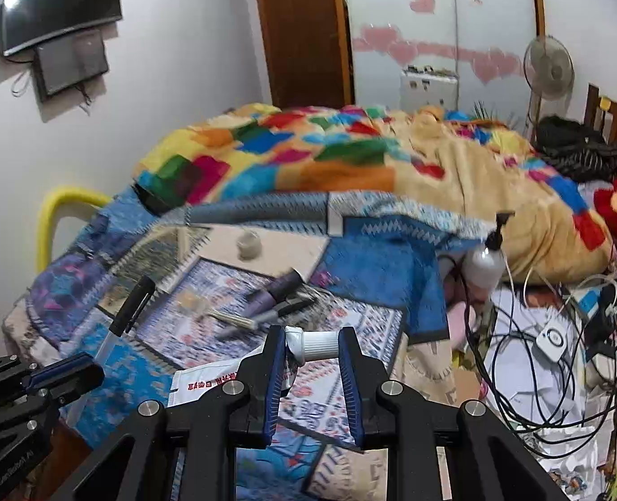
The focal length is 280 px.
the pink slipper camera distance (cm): not visible
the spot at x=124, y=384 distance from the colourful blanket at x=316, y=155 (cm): 53.3
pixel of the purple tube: x=273, y=292
